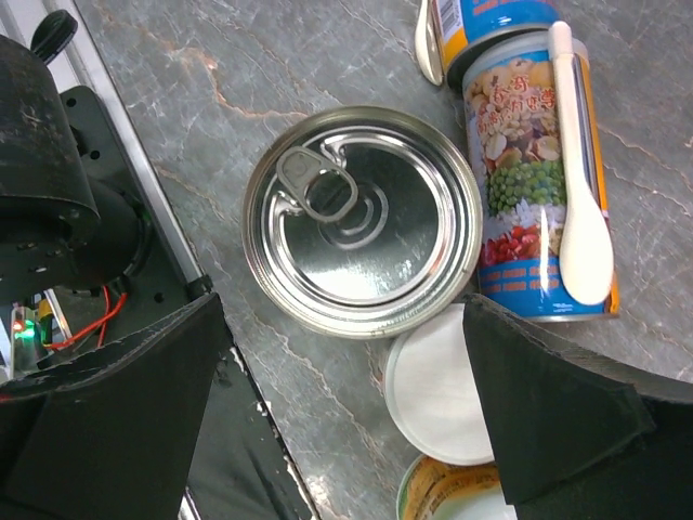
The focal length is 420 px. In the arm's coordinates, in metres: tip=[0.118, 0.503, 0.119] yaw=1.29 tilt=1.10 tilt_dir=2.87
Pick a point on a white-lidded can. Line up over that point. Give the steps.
White-lidded can: at (444, 395)
Going straight down, the gripper lands at: (341, 309)
Error right in the image ≈ 0.042 m
Error up in the image ≈ -0.033 m
Image right, in the arm's axes = (cos(yaw), sin(yaw)) = (cos(1.29), sin(1.29)) = (0.277, 0.961)
Image up, in the arm's axes = (-sin(yaw), cos(yaw)) = (-0.961, 0.277)
Move = error right × image right + error up × image up = 0.042 × (0.277, 0.961) + (-0.033) × (-0.961, 0.277) = (0.043, 0.031) m
New position = tip + move = (0.118, 0.503) + (0.043, 0.031) = (0.161, 0.534) m
Length of the move = √(0.043² + 0.031²) = 0.053 m
Already lined up (within 0.02 m)? 0.053 ≥ 0.02, so no
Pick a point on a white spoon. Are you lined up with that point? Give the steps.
White spoon: at (586, 249)
Going straight down, the gripper lands at: (341, 309)
Error right in the image ≈ 0.107 m
Error up in the image ≈ 0.030 m
Image right, in the arm's axes = (cos(yaw), sin(yaw)) = (cos(1.29), sin(1.29)) = (0.277, 0.961)
Image up, in the arm's axes = (-sin(yaw), cos(yaw)) = (-0.961, 0.277)
Move = error right × image right + error up × image up = 0.107 × (0.277, 0.961) + 0.030 × (-0.961, 0.277) = (0.001, 0.111) m
New position = tip + move = (0.118, 0.503) + (0.001, 0.111) = (0.119, 0.614) m
Length of the move = √(0.001² + 0.111²) = 0.111 m
Lined up (within 0.02 m)? 0.111 ≥ 0.02, so no
